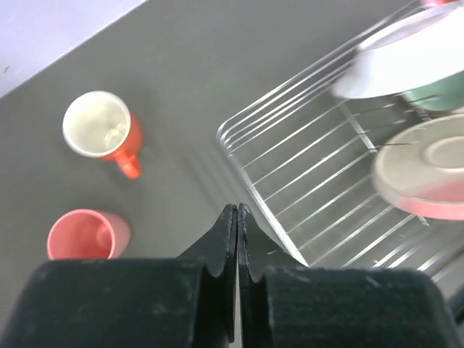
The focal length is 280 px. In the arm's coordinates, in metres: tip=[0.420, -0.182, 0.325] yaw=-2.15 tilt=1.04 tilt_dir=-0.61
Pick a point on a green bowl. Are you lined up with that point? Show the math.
Green bowl: at (442, 96)
Spot straight below the gripper: (230, 218)
Error right in the image ~ 0.316 m
Error up in the image ~ 0.179 m
Image right, in the arm's axes = (cos(yaw), sin(yaw)) = (cos(-2.15), sin(-2.15)) = (-0.547, -0.837)
Image up, in the arm's axes = (-sin(yaw), cos(yaw)) = (0.837, -0.547)
Move = error right * image right + error up * image up = 0.316 * (-0.547, -0.837) + 0.179 * (0.837, -0.547) = (-0.023, -0.362) m
Goal = tip + move = (0.420, -0.182) + (-0.023, -0.362) = (0.397, -0.544) m
Distance to move = sqrt((-0.023)**2 + (-0.362)**2) = 0.363 m
Lined up (within 0.02 m)? 0.363 >= 0.02, so no
